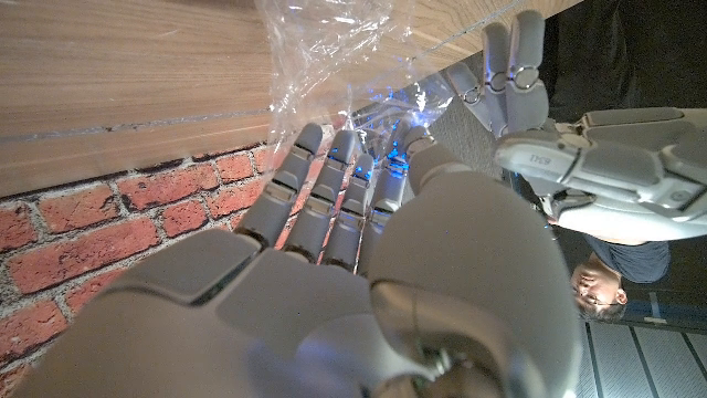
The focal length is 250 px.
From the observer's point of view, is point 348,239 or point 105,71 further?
point 105,71

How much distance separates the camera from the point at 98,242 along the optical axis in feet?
1.400

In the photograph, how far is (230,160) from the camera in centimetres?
62.0

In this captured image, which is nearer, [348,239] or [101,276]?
[348,239]

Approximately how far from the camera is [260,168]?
0.682m

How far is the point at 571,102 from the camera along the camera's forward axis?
94.7cm

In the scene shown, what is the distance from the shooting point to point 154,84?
20.8 centimetres

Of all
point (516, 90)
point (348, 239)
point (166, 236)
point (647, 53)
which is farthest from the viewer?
point (647, 53)

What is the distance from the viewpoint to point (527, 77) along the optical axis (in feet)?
0.501

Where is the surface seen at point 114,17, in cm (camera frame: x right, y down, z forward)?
(-13.0, -9.4, 13.1)

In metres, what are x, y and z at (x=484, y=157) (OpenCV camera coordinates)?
(0.900, -0.329, 1.748)

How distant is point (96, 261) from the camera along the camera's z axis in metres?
0.422

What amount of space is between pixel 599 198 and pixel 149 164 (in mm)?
640

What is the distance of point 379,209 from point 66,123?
29.3cm

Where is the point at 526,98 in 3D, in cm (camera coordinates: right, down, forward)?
(10.9, -6.5, 15.8)

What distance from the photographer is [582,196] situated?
0.146 m

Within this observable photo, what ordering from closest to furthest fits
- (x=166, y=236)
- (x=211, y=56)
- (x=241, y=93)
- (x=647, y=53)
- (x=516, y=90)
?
(x=516, y=90) → (x=211, y=56) → (x=241, y=93) → (x=166, y=236) → (x=647, y=53)

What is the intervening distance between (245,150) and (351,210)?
0.616 metres

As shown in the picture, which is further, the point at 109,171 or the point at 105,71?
the point at 109,171

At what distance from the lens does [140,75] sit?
0.189 m

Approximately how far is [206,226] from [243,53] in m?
0.458

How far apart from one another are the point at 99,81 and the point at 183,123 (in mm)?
152

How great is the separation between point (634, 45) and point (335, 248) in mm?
1572
